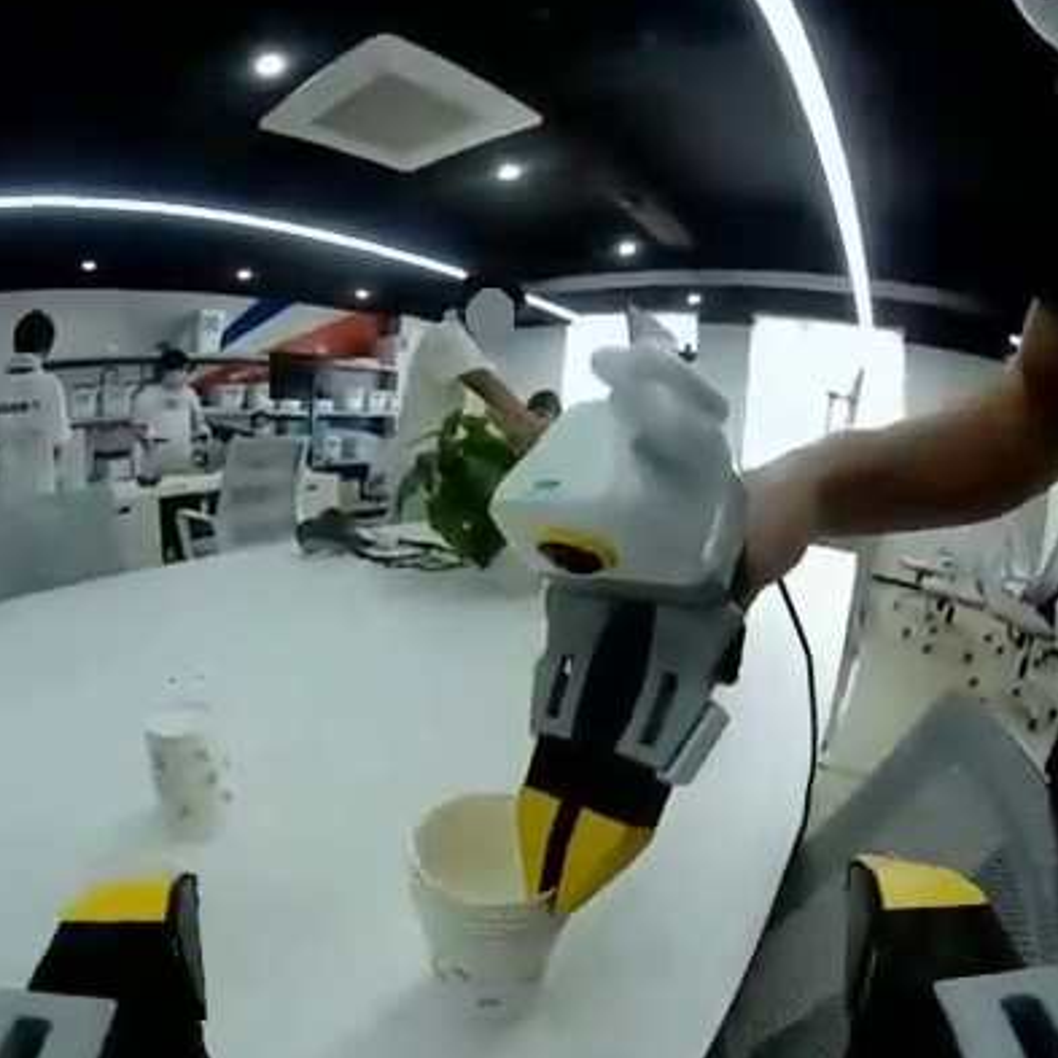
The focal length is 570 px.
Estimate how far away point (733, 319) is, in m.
5.199
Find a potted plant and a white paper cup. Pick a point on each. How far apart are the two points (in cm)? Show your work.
Potted plant: pixel (467, 461), depth ≈ 88.3 cm
White paper cup: pixel (192, 773), depth ≈ 32.7 cm
Gap across the image ≈ 37.1 cm
Depth gap = 88.3 − 32.7 = 55.6 cm
Straight-line distance = √(gap across the image² + depth gap²) = √(37.1² + 55.6²) = 66.8 cm
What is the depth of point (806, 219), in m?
3.266
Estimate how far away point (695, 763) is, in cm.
19.2
